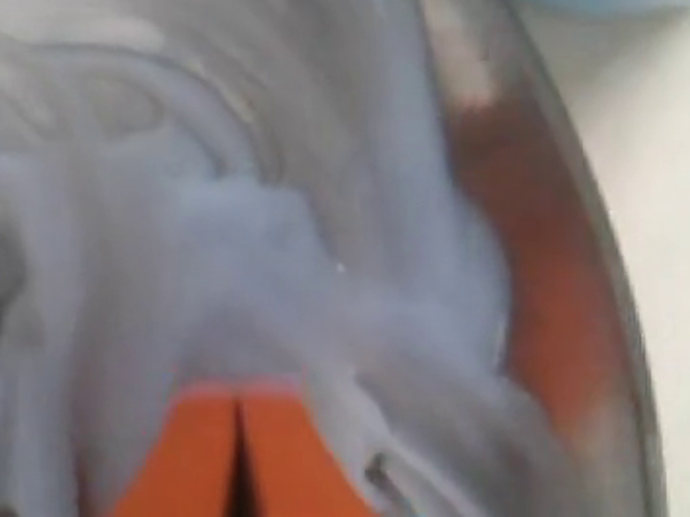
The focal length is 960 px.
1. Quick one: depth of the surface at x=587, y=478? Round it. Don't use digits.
six inches
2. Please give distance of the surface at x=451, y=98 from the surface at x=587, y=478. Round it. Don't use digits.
two inches
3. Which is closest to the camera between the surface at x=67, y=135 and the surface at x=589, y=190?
the surface at x=67, y=135
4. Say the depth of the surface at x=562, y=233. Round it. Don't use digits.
six inches
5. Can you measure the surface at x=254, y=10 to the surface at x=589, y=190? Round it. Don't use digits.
two inches
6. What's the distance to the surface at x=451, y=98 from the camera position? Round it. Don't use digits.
five inches
